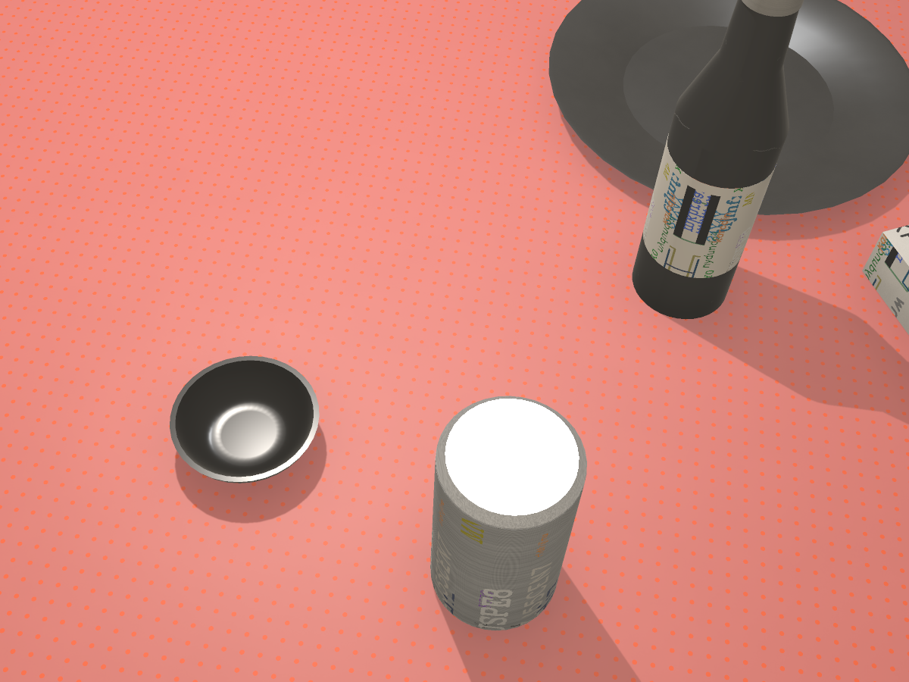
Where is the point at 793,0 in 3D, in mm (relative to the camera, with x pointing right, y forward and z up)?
(156, 509, 156)

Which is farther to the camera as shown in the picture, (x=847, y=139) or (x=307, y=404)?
(x=847, y=139)

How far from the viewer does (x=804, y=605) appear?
1.880ft

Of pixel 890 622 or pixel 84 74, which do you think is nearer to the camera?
pixel 890 622

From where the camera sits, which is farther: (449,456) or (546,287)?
(546,287)

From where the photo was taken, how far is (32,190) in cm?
72.2

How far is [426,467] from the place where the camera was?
612 millimetres

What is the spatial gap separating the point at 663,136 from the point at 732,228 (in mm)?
173

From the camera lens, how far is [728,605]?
571mm

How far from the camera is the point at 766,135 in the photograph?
56.4 cm

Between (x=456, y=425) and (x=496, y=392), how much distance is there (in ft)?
0.521

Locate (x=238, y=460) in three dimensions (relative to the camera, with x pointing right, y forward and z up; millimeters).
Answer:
(-118, 606, -65)

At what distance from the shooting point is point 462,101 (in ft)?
2.579

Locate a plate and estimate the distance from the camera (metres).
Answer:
(670, 42), 0.827 metres

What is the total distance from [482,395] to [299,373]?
0.106m

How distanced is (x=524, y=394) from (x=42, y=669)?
0.959ft

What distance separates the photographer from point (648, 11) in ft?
2.746

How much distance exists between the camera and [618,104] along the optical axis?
0.781 m
